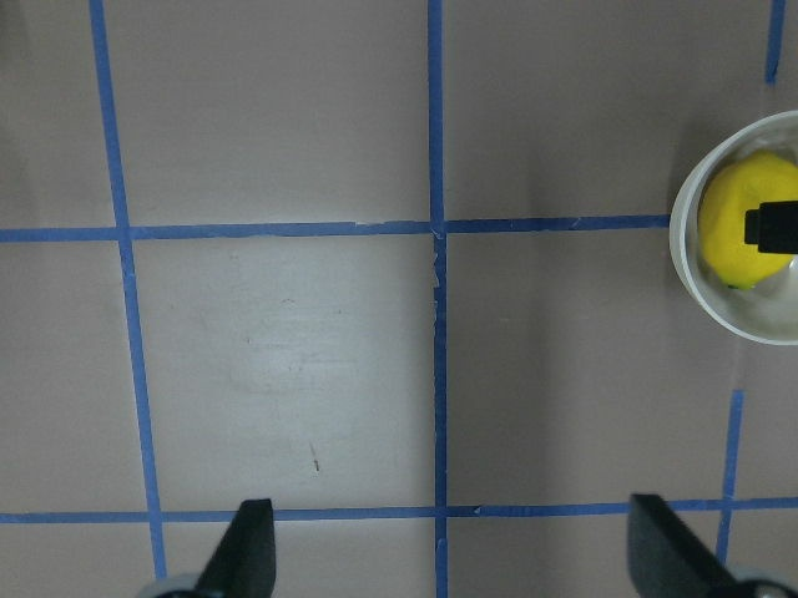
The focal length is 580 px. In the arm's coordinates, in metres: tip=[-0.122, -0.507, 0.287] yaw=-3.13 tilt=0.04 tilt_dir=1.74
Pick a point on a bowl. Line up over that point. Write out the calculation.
Bowl: pixel (761, 314)
Going straight down, the gripper lands at: (418, 315)
Error right in the picture ≈ 0.263 m
Error up in the picture ≈ -0.003 m
Picture right, in the arm's axes = (cos(yaw), sin(yaw)) = (cos(-3.13), sin(-3.13)) = (-1.000, -0.012)
Picture up, in the arm's axes = (-sin(yaw), cos(yaw)) = (0.012, -1.000)
Move = error right · picture right + error up · picture up = 0.263 · (-1.000, -0.012) + (-0.003) · (0.012, -1.000) = (-0.263, 0.000) m
Goal = tip + move = (-0.122, -0.507) + (-0.263, 0.000) = (-0.385, -0.507) m
Distance to move = √((-0.263)² + 0.000²) = 0.263 m
Lined up before moving (within 0.02 m)? 0.263 ≥ 0.02, so no
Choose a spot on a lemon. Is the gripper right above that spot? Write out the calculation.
Lemon: pixel (763, 177)
Going straight down, the gripper lands at: (418, 315)
Error right in the picture ≈ 0.230 m
Error up in the picture ≈ 0.098 m
Picture right, in the arm's axes = (cos(yaw), sin(yaw)) = (cos(-3.13), sin(-3.13)) = (-1.000, -0.012)
Picture up, in the arm's axes = (-sin(yaw), cos(yaw)) = (0.012, -1.000)
Move = error right · picture right + error up · picture up = 0.230 · (-1.000, -0.012) + 0.098 · (0.012, -1.000) = (-0.229, -0.101) m
Goal = tip + move = (-0.122, -0.507) + (-0.229, -0.101) = (-0.351, -0.608) m
Distance to move = √((-0.229)² + (-0.101)²) = 0.250 m
Lined up (within 0.02 m)? 0.250 ≥ 0.02, so no
